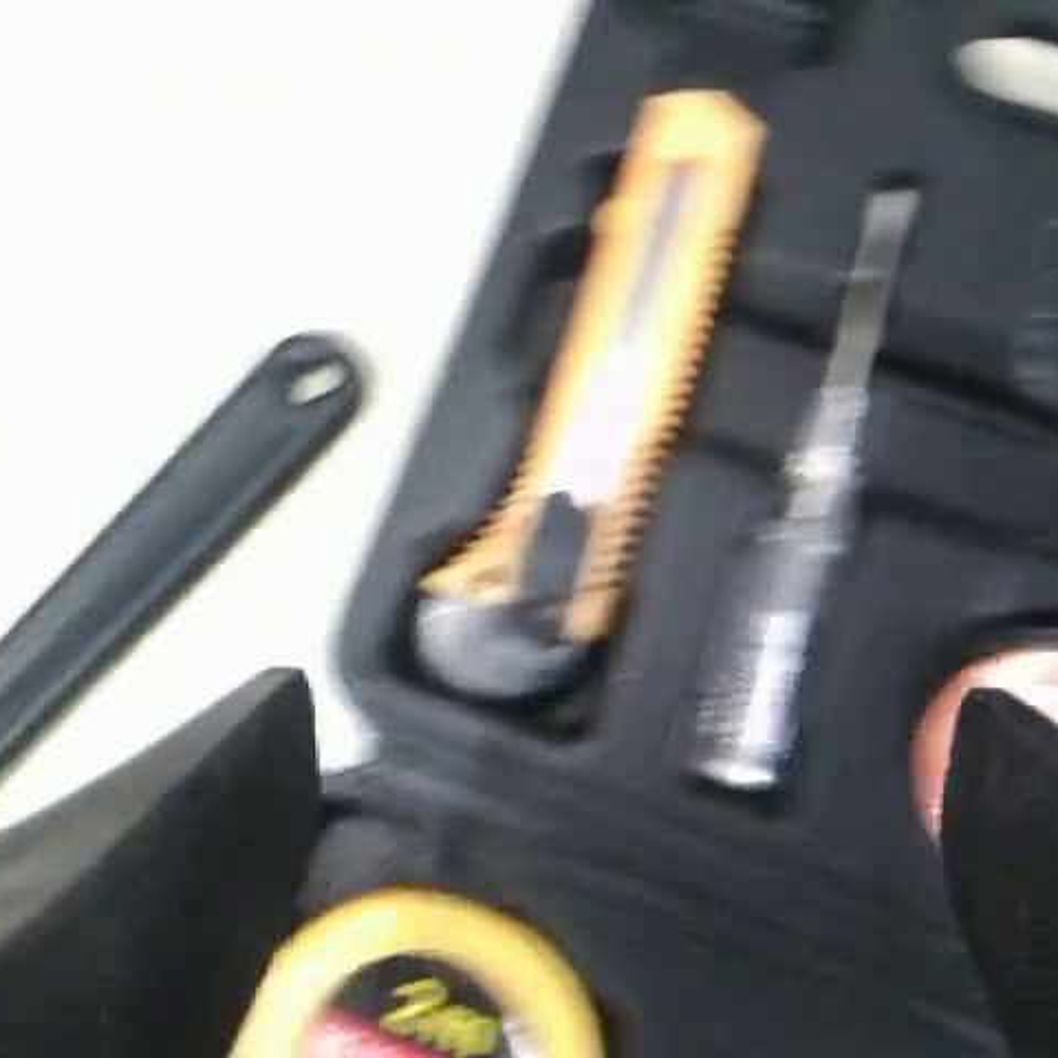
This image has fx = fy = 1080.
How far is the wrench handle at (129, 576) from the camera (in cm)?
24.4
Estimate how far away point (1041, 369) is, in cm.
23.6
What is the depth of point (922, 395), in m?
0.236
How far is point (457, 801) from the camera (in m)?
0.198
